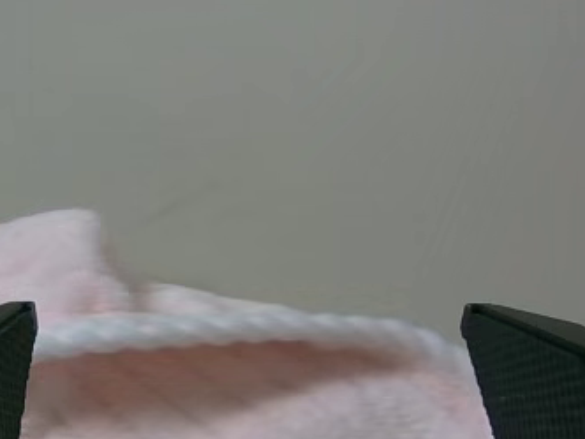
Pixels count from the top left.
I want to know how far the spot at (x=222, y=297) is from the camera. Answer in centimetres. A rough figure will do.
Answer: approx. 20cm
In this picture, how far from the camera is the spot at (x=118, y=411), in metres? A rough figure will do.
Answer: approx. 0.17m
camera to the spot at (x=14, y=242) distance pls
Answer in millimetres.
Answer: approx. 196mm
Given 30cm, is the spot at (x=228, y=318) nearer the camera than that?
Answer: yes
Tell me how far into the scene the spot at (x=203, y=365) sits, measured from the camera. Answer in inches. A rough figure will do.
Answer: approx. 7in
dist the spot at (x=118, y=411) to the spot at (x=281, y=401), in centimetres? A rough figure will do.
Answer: approx. 4cm
